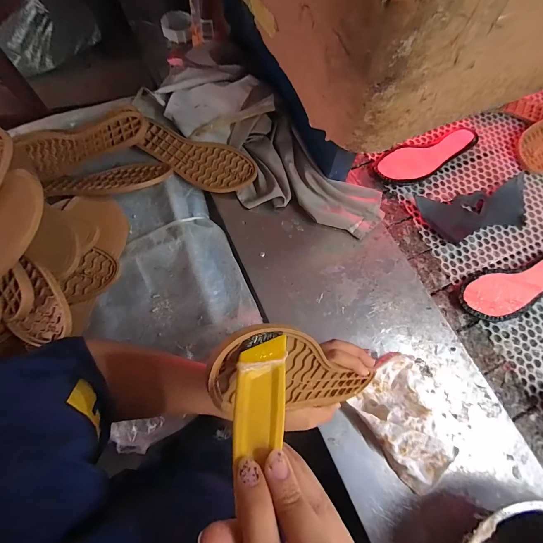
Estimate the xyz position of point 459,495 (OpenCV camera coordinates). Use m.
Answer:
(0.223, 0.265, 0.334)

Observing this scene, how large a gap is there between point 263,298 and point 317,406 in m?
0.158

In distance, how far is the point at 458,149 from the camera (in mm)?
532

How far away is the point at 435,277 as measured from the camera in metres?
0.457

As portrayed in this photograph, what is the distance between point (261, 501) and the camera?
0.144 meters

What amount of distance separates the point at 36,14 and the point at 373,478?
1082 mm

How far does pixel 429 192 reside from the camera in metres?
0.513

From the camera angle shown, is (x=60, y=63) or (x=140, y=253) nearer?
(x=140, y=253)

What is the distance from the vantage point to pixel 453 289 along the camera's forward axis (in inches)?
17.69

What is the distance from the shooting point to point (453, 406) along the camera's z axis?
0.370 metres

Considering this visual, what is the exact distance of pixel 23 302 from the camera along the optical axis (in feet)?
1.040

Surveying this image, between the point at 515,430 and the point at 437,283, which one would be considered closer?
the point at 515,430

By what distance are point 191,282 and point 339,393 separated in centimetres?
24.4

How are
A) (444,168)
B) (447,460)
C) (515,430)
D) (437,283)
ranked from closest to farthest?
(447,460) < (515,430) < (437,283) < (444,168)

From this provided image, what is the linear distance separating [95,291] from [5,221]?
0.118m

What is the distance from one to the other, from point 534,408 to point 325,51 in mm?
546

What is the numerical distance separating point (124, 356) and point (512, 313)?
0.548 m

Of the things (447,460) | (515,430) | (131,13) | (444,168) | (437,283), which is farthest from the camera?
(131,13)

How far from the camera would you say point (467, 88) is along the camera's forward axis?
1.119ft

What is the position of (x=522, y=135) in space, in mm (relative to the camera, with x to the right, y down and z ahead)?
(496, -268, 555)

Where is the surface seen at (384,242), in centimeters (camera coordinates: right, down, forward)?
(17.8, -4.6, 44.4)

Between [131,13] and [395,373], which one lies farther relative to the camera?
[131,13]

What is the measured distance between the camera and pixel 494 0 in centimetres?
25.0
